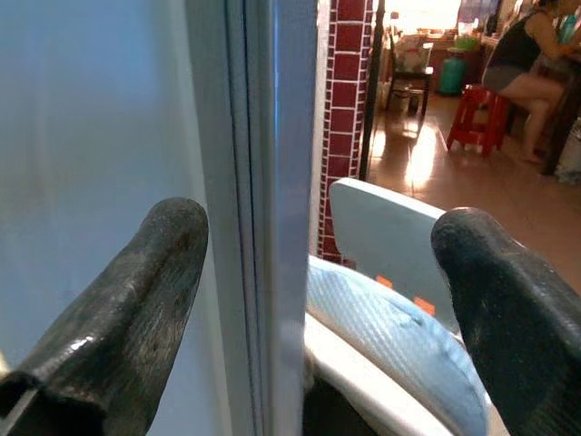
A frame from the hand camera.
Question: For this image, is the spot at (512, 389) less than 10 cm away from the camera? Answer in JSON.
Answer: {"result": true}

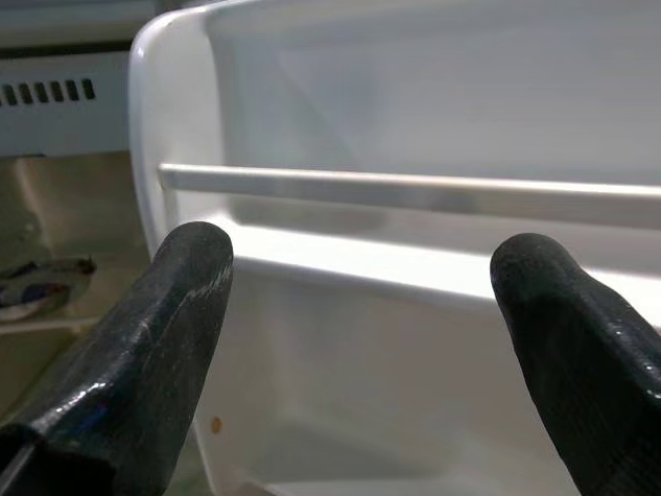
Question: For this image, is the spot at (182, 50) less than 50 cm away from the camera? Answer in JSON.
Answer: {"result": true}

